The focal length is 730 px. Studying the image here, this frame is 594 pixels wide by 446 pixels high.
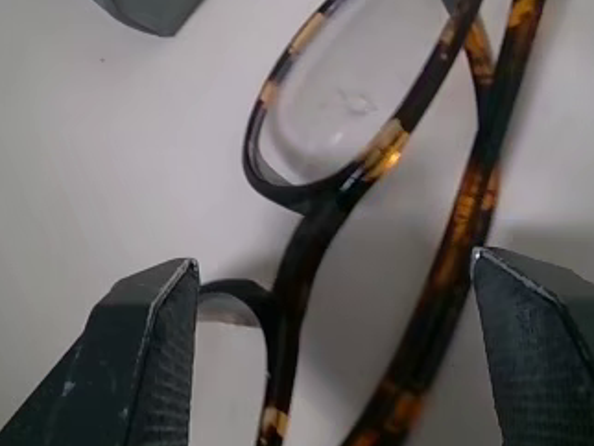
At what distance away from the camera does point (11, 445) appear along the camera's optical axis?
0.216ft

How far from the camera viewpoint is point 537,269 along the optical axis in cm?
9.7

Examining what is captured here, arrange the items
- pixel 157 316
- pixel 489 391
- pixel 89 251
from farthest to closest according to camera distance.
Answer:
pixel 89 251, pixel 489 391, pixel 157 316

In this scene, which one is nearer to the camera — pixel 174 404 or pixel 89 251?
pixel 174 404

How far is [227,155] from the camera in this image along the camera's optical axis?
0.135 meters

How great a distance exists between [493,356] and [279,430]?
36 mm

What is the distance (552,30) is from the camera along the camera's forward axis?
0.118 m

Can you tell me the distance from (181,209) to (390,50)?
4.7 cm

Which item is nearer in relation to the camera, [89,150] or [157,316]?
[157,316]

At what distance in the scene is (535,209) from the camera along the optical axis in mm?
112

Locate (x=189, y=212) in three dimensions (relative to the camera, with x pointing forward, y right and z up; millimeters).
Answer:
(135, -20, 2)

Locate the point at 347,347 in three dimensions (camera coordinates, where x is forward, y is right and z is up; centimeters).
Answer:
(11.6, 0.8, -2.0)

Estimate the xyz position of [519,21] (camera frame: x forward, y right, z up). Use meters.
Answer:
(0.119, 0.036, 0.033)

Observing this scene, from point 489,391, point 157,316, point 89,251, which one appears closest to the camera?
point 157,316

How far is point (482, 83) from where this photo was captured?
0.120 metres

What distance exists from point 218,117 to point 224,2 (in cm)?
2.5

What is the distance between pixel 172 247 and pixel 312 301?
0.097 ft

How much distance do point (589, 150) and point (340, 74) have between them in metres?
0.044

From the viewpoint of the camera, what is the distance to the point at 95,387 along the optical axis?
0.069 metres

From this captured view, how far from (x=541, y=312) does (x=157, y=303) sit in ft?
0.143

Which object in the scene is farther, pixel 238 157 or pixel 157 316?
pixel 238 157

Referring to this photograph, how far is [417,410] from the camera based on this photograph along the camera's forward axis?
0.109 metres

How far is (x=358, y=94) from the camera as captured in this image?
129 mm
